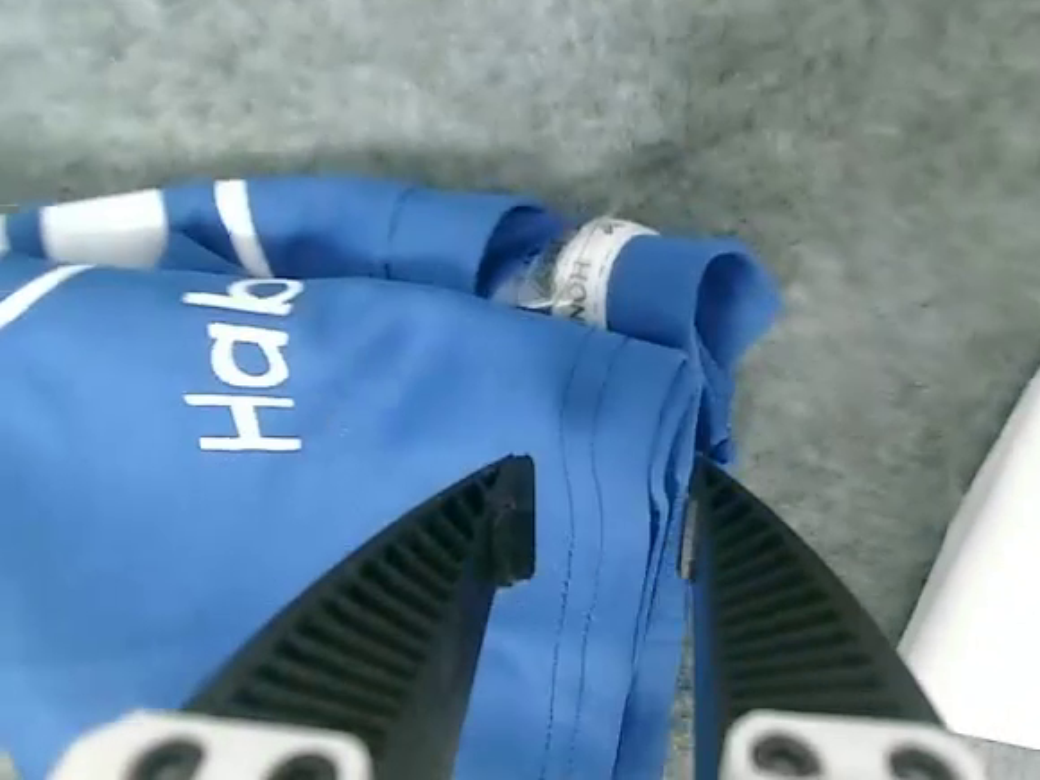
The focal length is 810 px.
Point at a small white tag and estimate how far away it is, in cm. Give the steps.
Location: (583, 268)
Endpoints: (568, 317), (619, 219)
Apparent size = √((619 - 568)² + (317 - 219)²) = 110 px
Actual size ≈ 2.1 cm
Depth = focal length · actual size / apparent size = 810 · 2.1 / 110 = 15.5 cm
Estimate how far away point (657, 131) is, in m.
0.166
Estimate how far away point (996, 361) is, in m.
0.181
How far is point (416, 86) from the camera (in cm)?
16.4
